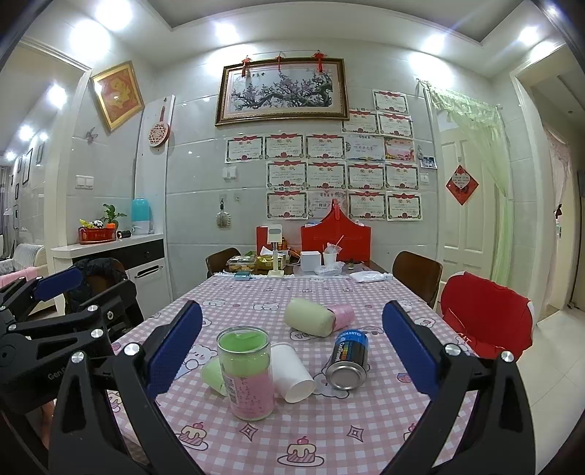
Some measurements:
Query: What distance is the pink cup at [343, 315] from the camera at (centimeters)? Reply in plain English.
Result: The distance from the camera to the pink cup at [343, 315] is 50.9 centimeters.
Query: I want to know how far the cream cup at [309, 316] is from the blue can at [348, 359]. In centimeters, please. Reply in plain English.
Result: Going straight from the cream cup at [309, 316] to the blue can at [348, 359] covers 18.8 centimeters.
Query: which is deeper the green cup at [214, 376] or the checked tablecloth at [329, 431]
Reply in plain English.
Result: Comparing how far the green cup at [214, 376] and the checked tablecloth at [329, 431] are from the camera, the farther is the green cup.
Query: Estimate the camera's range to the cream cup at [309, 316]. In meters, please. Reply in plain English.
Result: From where the picture was taken, the cream cup at [309, 316] is about 0.485 meters away.
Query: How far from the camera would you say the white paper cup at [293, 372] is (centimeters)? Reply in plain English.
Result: In this image, the depth of the white paper cup at [293, 372] is roughly 29.3 centimeters.
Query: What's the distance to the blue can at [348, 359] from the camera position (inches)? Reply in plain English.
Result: The camera is separated from the blue can at [348, 359] by 11.9 inches.
